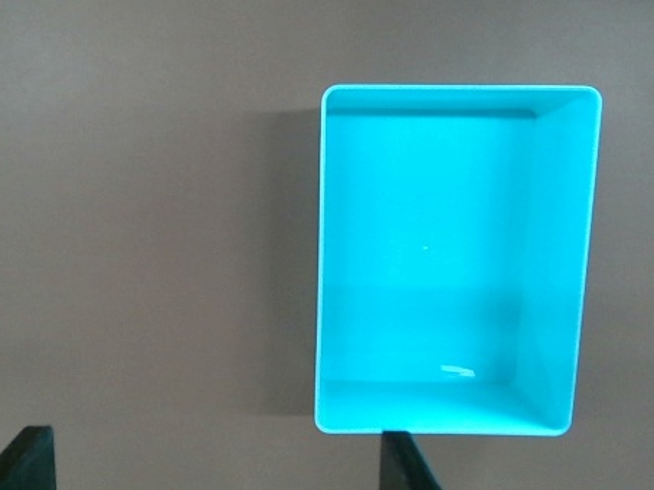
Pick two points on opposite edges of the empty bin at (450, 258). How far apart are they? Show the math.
Actual size: about 25.3 cm
Edges: (319, 256), (587, 262)
Size in pixels = sqrt((587 - 319)^2 + (262 - 256)^2) = 268 px
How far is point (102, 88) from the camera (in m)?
0.581
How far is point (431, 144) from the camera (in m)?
0.582
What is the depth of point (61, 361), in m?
0.622
